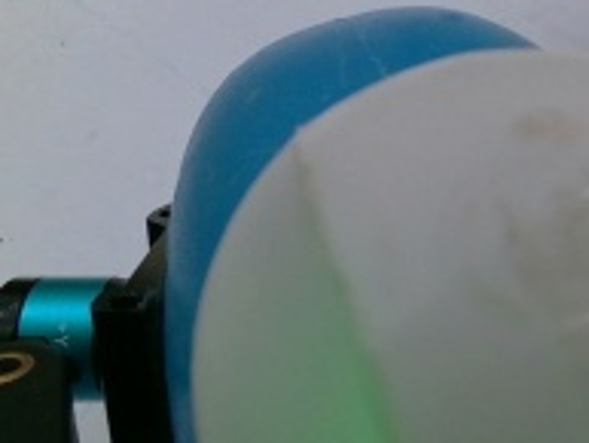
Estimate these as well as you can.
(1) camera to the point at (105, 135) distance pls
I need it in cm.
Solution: 29.1
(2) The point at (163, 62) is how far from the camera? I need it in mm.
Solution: 299
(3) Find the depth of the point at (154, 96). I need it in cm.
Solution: 29.4
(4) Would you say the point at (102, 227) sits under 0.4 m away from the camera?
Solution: Yes.
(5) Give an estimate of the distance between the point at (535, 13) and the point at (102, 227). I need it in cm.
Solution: 20.2
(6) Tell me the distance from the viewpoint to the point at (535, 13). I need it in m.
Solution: 0.275
